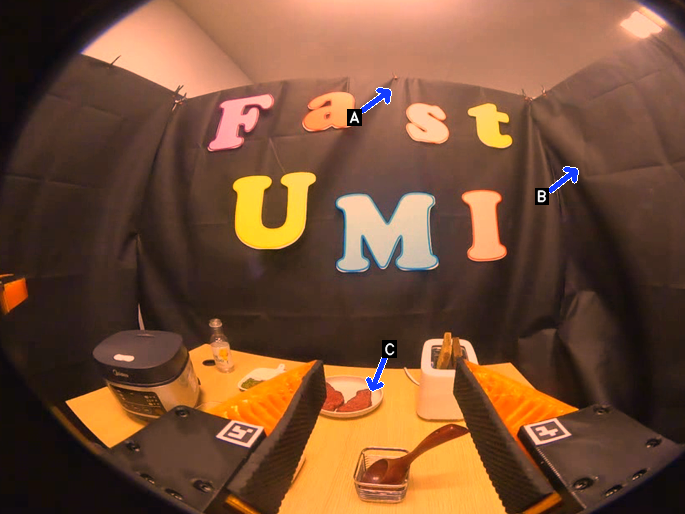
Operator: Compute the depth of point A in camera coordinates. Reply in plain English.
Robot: Point A appears at a camera distance of 988 mm.
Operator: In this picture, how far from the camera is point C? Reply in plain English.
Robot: Point C has a depth from the camera of 633 mm.
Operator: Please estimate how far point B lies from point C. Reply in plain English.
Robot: The actual distance between point B and point C is close to 1103 mm.
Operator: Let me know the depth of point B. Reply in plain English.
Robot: Measured from the camera, point B is 642 mm away.
